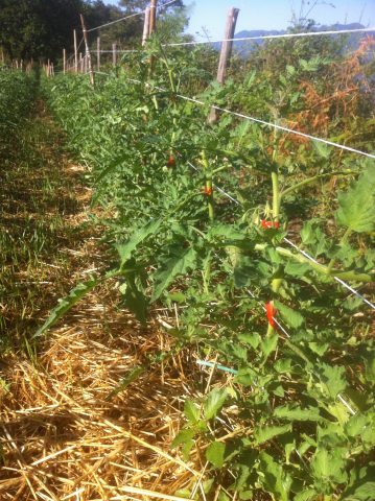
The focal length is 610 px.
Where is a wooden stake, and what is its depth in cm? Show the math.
Pixel: (225, 53)
Edge pixels: (211, 122), (234, 8)
Span in pixels = √((234 - 211)² + (122 - 8)²) = 116 px
Actual span ≈ 74.7 cm
Depth = focal length × actual span / span in pixels = 610 × 74.7 / 116 = 392.8 cm
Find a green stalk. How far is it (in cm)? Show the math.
Pixel: (276, 182)
Edge pixels: (275, 132), (276, 220)
Span in pixels = √((276 - 275)² + (220 - 132)²) = 88 px
Actual span ≈ 24.1 cm
Depth = focal length × actual span / span in pixels = 610 × 24.1 / 88 = 167.1 cm
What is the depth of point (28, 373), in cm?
190.7
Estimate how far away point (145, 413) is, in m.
1.793
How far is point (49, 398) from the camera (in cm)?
182.4
